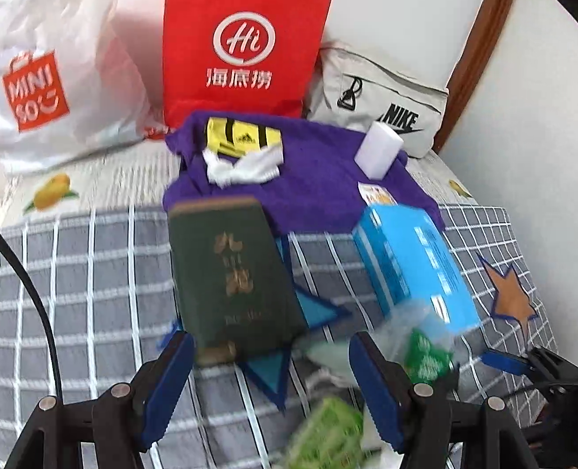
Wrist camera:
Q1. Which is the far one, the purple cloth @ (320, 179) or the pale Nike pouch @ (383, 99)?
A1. The pale Nike pouch

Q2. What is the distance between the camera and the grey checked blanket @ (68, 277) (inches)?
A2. 7.5 inches

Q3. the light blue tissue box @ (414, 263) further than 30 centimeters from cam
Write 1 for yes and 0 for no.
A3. 0

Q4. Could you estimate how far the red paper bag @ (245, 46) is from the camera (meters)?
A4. 0.318 meters

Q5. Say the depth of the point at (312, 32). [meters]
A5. 0.321 meters

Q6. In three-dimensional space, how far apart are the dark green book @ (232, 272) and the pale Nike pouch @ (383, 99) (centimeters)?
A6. 42.6 centimeters

